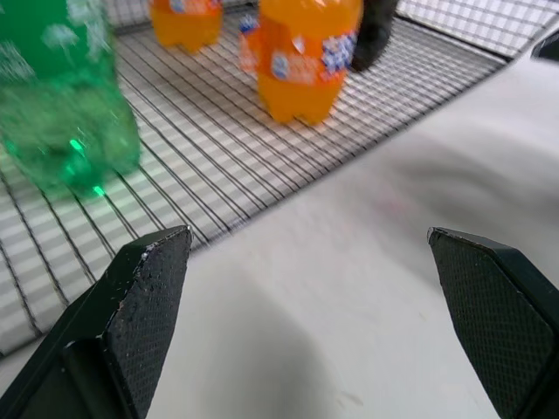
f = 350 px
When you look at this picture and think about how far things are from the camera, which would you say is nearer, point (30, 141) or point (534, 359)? point (534, 359)
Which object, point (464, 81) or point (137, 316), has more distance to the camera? point (464, 81)
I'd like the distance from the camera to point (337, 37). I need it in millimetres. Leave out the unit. 197
